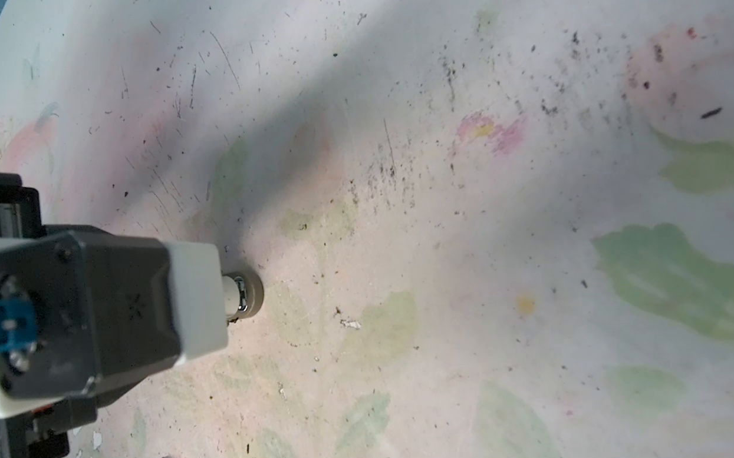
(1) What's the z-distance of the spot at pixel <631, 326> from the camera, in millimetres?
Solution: about 150 mm
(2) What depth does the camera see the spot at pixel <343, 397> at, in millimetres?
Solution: about 197 mm
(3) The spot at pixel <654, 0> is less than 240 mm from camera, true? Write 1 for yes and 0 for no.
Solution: 1
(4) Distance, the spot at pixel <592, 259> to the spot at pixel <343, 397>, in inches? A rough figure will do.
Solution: about 5 in
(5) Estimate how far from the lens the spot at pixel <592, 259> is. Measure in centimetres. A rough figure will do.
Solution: about 16 cm
